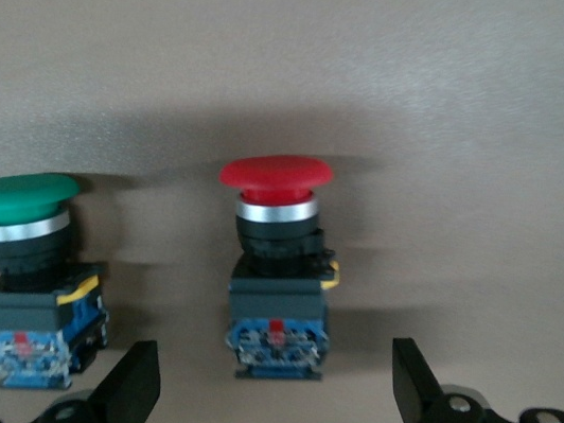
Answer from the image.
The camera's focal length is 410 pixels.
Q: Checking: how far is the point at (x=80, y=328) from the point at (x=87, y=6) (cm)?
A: ~12.4cm
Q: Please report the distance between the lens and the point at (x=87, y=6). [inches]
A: ~6.1in
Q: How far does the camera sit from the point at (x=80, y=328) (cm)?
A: ~16.6cm
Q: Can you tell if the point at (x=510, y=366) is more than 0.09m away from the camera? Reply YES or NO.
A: YES
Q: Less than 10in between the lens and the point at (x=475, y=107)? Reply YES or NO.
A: YES
